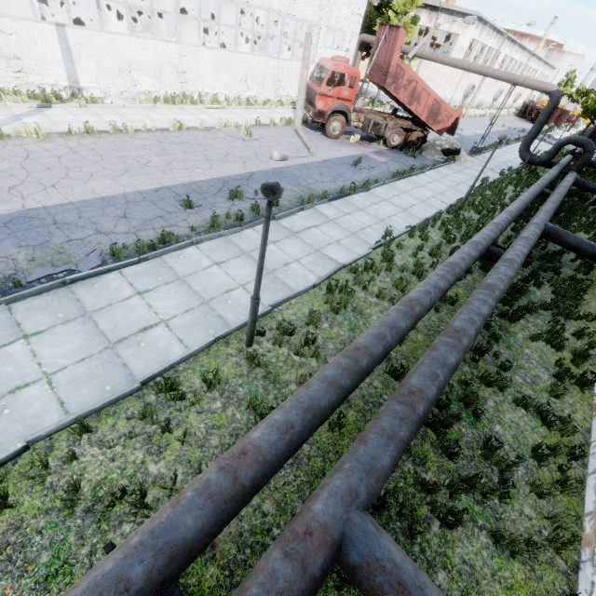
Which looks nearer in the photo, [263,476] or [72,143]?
[263,476]

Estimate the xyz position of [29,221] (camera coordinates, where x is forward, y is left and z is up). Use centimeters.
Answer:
(752, 678, 194)

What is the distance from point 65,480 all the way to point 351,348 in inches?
172

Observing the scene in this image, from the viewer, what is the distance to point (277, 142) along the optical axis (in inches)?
639

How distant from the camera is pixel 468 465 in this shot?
5.20 meters

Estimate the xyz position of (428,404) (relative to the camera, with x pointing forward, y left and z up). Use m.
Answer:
(4.48, -1.97, -1.60)

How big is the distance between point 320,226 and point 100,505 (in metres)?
8.96

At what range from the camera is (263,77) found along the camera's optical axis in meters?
21.9

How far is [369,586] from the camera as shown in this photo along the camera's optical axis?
2918 millimetres

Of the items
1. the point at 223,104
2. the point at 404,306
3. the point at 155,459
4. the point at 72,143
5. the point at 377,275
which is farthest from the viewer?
the point at 223,104

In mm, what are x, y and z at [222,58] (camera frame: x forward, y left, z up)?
(19062, 4855, 15339)

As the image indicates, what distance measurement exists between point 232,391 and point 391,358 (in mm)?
3399

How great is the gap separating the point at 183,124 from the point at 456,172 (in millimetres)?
16526

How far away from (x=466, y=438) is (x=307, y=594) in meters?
4.16

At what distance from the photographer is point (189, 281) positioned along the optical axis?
23.3 feet

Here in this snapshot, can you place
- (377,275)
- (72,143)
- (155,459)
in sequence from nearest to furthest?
(155,459)
(377,275)
(72,143)

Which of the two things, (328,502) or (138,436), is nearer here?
(328,502)

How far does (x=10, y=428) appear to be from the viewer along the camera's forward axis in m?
4.23

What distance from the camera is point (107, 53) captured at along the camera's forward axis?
15.0m

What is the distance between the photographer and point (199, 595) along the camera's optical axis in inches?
135

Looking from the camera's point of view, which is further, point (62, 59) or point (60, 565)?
point (62, 59)

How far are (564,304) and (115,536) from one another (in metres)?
12.3

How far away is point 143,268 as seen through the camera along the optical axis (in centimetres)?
711
